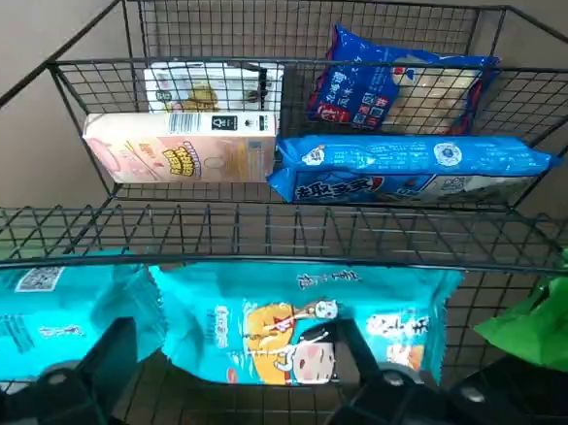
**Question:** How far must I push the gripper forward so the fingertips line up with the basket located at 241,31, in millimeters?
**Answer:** roughly 321 millimeters

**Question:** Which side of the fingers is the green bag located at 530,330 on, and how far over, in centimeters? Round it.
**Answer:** 12 centimeters right

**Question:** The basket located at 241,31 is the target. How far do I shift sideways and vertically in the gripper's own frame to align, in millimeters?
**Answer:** 14 millimeters left, 214 millimeters up

